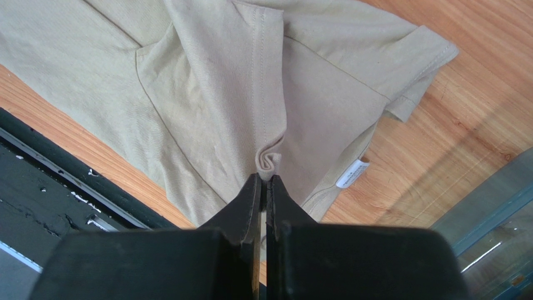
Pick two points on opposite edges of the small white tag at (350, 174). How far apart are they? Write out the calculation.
True size ≈ 3.3 cm
Edges: (339, 187), (363, 161)
Size in the image = √((363 - 339)² + (187 - 161)²) = 35 px
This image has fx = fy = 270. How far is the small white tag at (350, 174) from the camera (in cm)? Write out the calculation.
Depth = focal length · true size / size in the image = 270 · 3.3 / 35 = 25.5 cm
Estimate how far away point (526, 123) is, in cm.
23.2
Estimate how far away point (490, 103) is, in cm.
23.1
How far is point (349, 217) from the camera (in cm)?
27.4
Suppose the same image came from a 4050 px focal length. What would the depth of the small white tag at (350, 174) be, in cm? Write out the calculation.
Depth = focal length · true size / size in the image = 4050 · 3.3 / 35 = 381.9 cm
